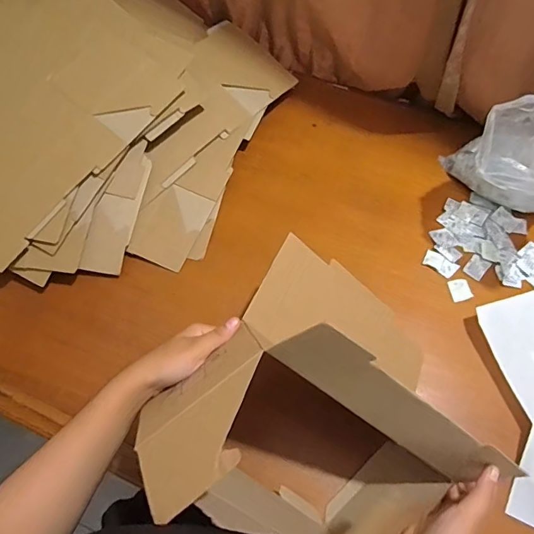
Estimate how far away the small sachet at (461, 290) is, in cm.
66.7
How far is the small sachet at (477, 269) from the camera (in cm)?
68.6
